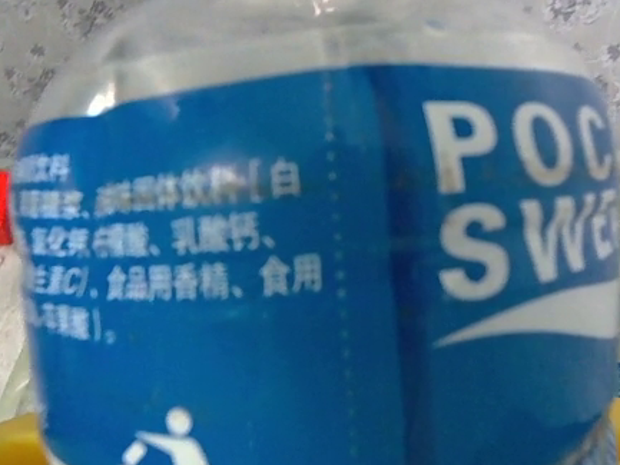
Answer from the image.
- Find the real distance, not the image one, between the surface at (221,289) and the surface at (587,193). Give it in centimetres. Just the number.
= 4
- quick q: the surface at (519,26) under 3 cm from the cam? (Y/N)
= N
- What's the depth of the surface at (547,128) in this frame? Give it in centimetres. Just the number.
= 6
- Given 3 cm, is the surface at (400,143) nearer the camera than that? (Y/N)
= N
- Guess how far the surface at (496,332) is from the lens. Give it in centimetres. Just the number.
= 6
- What's the camera's distance to the surface at (221,289)? Give it in centimetres. Just the number.
= 5
